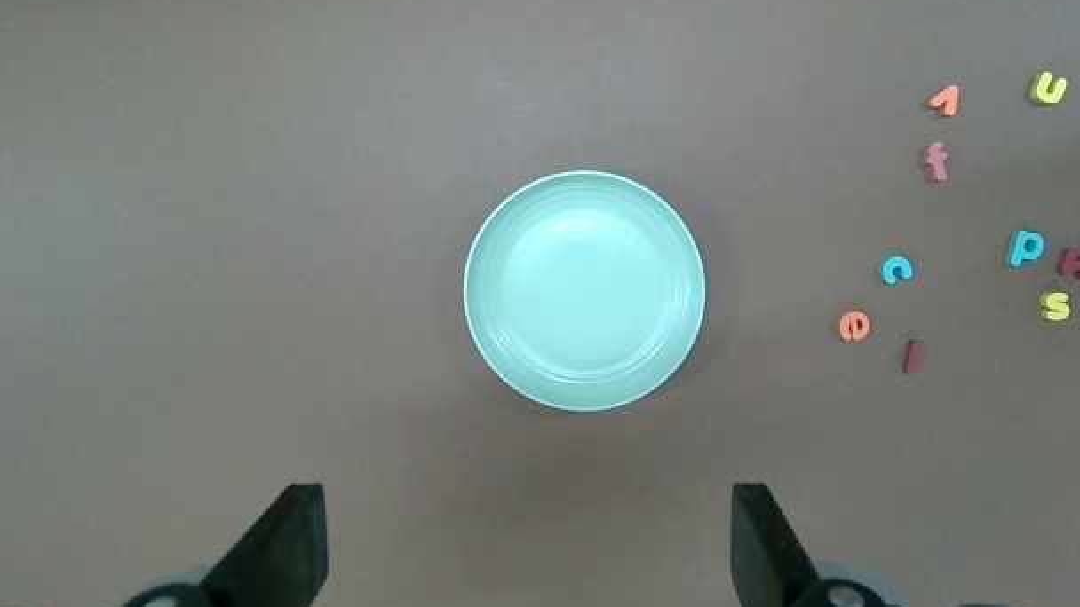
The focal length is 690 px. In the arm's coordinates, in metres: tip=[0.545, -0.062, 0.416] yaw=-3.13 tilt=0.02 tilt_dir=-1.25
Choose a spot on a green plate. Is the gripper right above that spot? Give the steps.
Green plate: at (587, 283)
Where the gripper would land: (565, 278)
Gap right in the picture ≈ 0.018 m
Gap up in the picture ≈ -0.004 m
Picture right, in the arm's axes = (cos(yaw), sin(yaw)) = (cos(-3.13), sin(-3.13)) = (-1.000, -0.012)
Picture up, in the arm's axes = (-sin(yaw), cos(yaw)) = (0.012, -1.000)
Move = gap right × picture right + gap up × picture up = 0.018 × (-1.000, -0.012) + (-0.004) × (0.012, -1.000) = (-0.018, 0.004) m
Goal = tip + move = (0.545, -0.062) + (-0.018, 0.004) = (0.527, -0.058) m
Distance to move = √((-0.018)² + 0.004²) = 0.018 m
Lined up (within 0.02 m)? 0.018 < 0.02, so yes
